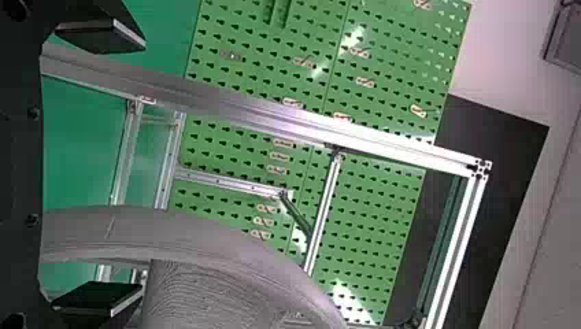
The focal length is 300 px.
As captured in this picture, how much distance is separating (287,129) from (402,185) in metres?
1.07

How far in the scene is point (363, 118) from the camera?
1.14 metres

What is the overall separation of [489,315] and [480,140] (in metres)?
0.92

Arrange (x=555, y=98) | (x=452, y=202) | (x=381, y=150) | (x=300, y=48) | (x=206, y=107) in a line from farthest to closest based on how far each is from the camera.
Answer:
(x=555, y=98) > (x=300, y=48) > (x=452, y=202) > (x=381, y=150) > (x=206, y=107)

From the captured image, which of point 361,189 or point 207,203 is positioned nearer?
point 207,203

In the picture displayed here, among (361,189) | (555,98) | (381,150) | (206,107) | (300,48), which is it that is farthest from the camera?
(555,98)

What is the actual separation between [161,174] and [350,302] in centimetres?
90.1

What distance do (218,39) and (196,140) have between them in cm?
35.5

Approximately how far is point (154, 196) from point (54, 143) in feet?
2.15

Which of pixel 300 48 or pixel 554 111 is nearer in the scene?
pixel 300 48

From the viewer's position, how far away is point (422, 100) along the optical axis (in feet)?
3.87

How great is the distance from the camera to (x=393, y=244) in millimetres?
1234

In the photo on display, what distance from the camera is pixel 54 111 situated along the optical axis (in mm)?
329

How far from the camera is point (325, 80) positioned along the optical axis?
43.09 inches

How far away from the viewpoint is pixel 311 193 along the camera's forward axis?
3.729 feet

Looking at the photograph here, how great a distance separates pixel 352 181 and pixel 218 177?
51.4 cm

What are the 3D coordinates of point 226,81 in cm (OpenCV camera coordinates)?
(-21.9, -29.6, 102.7)

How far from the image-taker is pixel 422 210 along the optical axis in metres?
1.29

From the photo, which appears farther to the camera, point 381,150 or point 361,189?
point 361,189

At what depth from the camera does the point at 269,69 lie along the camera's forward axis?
1.05 metres

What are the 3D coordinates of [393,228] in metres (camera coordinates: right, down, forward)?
(0.433, 0.255, 1.224)

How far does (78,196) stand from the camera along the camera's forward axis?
0.45 m

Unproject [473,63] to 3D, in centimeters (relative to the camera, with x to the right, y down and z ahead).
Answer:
(81.5, -45.6, 130.0)
